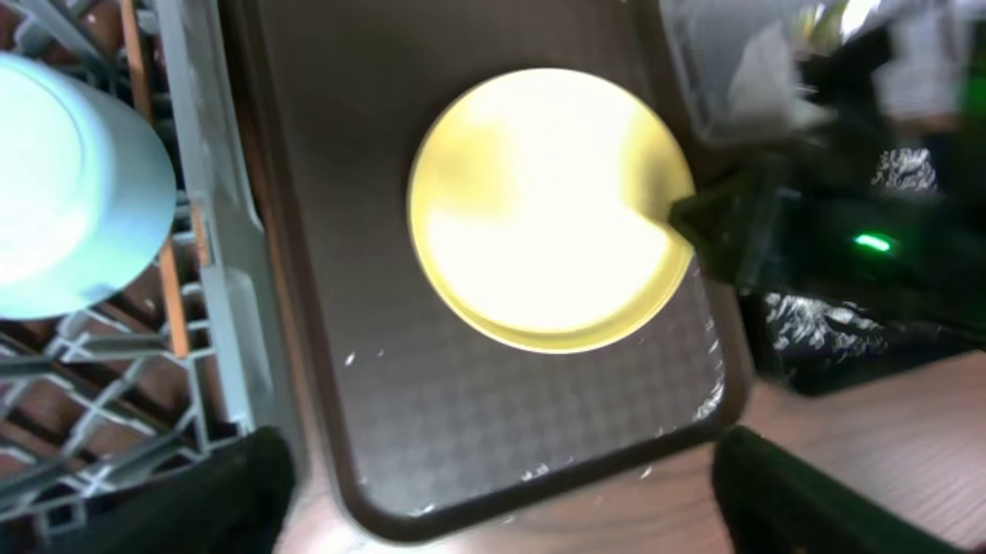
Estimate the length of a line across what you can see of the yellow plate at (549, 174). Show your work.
Actual span: about 20.1 cm
Edge pixels: (550, 70), (550, 351)
Apparent span = 351 - 70 = 281 px
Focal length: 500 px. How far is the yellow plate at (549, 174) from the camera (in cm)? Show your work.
Depth = focal length * actual span / apparent span = 500 * 20.1 / 281 = 35.8 cm
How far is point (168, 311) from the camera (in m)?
0.267
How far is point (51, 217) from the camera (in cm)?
19.6
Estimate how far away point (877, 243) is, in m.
0.211
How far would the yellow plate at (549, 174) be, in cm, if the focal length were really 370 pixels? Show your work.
Depth = focal length * actual span / apparent span = 370 * 20.1 / 281 = 26.5 cm
